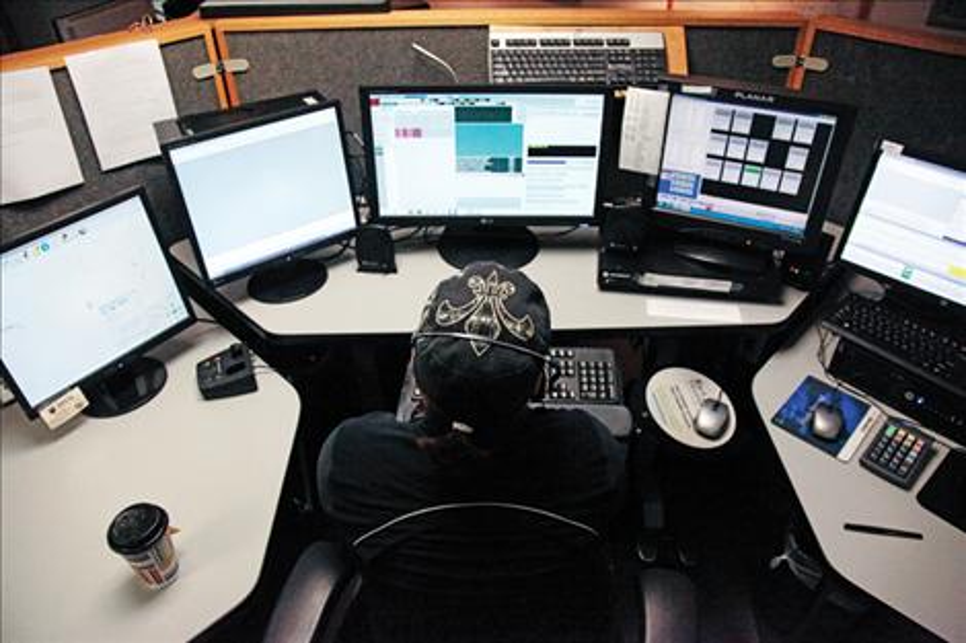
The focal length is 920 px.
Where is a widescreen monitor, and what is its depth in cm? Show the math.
Position in the image: (486, 157)
Endpoints: (366, 157), (601, 157)
Apparent span = 601 - 366 = 235 px
True span ≈ 53.7 cm
Depth = focal length * true span / apparent span = 920 * 53.7 / 235 = 210.2 cm
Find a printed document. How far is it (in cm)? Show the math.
Position in the image: (122, 99)
Endpoints: (118, 48), (128, 163)
Apparent span = sqrt((128 - 118)^2 + (163 - 48)^2) = 115 px
True span ≈ 25.9 cm
Depth = focal length * true span / apparent span = 920 * 25.9 / 115 = 207.2 cm
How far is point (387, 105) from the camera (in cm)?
203.9
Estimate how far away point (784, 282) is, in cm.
211.3
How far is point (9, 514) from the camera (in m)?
1.726
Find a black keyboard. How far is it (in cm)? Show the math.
Position in the image: (576, 56)
Endpoints: (490, 56), (664, 58)
Apparent span = sqrt((664 - 490)^2 + (58 - 56)^2) = 174 px
True span ≈ 43.0 cm
Depth = focal length * true span / apparent span = 920 * 43.0 / 174 = 227.4 cm
